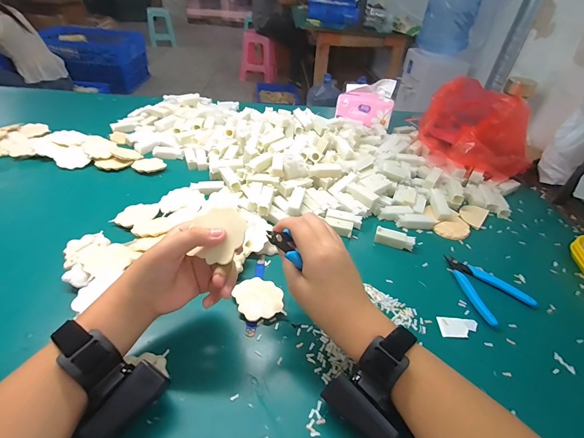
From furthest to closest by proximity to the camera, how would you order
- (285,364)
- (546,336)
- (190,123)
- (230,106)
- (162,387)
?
(230,106), (190,123), (546,336), (285,364), (162,387)

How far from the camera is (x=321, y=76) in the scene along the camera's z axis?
222.5 cm

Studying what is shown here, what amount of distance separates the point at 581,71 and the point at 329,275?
0.81m

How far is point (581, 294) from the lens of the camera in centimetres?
44.0

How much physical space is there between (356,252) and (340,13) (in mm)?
2363

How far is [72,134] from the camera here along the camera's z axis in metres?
0.68

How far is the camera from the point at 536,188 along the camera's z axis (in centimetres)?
65.7

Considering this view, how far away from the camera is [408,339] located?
293 millimetres

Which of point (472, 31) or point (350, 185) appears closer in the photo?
point (350, 185)

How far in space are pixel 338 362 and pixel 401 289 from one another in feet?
0.48

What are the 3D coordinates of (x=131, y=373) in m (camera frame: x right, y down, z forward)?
(-0.145, 0.140, 0.277)

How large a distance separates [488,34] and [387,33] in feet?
2.69

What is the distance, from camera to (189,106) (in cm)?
79.4

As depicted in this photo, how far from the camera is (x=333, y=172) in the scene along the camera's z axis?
56.8cm

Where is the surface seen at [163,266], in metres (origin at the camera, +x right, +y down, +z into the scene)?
(-0.123, 0.046, 0.295)

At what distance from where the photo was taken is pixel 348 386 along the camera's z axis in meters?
0.29

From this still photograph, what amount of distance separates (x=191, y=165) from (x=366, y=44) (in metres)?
2.03

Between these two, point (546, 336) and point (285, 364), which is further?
point (546, 336)

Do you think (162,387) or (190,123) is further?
(190,123)

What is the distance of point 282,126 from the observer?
68.4cm

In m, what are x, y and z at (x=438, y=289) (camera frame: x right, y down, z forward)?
(0.207, 0.100, 0.435)

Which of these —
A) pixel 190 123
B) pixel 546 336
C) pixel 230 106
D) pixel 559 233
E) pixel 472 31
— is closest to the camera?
pixel 546 336

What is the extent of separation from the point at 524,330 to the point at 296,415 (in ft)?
1.00
